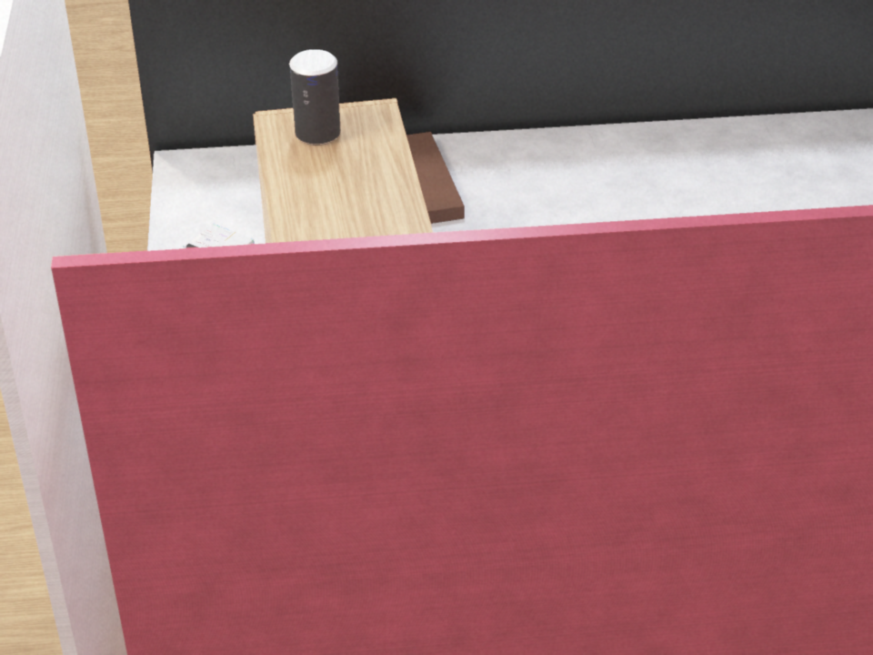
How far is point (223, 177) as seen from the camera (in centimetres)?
281.1

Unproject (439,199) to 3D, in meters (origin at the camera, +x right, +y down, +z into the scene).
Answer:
(0.005, -0.210, 2.708)

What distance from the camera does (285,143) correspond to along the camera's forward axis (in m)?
2.361

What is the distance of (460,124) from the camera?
2917mm

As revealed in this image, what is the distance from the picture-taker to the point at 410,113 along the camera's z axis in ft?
9.490

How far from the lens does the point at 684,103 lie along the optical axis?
293.3 centimetres

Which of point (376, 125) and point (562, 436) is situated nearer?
point (562, 436)

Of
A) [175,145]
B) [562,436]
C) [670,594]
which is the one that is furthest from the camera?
[175,145]

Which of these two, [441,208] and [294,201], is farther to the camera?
[441,208]

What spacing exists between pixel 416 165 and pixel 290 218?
0.607 meters

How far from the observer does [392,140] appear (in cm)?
236.4

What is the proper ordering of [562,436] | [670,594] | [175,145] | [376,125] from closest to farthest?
[562,436] → [670,594] → [376,125] → [175,145]

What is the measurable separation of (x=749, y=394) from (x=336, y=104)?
74.4 centimetres

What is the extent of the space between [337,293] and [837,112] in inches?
57.13

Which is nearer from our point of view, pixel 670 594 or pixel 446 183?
pixel 670 594

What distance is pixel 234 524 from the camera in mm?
2023

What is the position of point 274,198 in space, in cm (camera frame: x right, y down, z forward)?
(-22.2, -17.6, 225.4)

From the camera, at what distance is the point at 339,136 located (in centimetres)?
237.3

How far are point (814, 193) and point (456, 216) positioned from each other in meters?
0.602

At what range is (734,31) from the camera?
9.351 ft

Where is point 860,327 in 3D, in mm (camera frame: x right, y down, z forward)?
(493, -1, 1916)

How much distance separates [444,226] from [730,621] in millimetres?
827

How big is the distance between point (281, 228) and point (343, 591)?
48.6 cm
